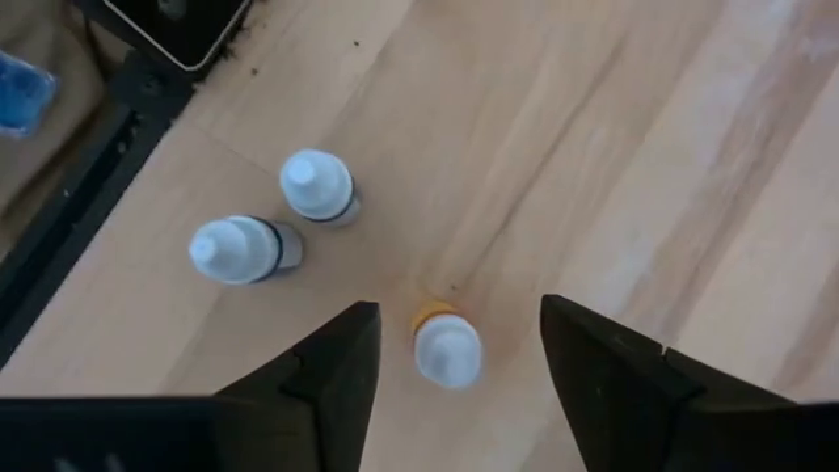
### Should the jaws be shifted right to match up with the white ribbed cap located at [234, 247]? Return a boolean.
false

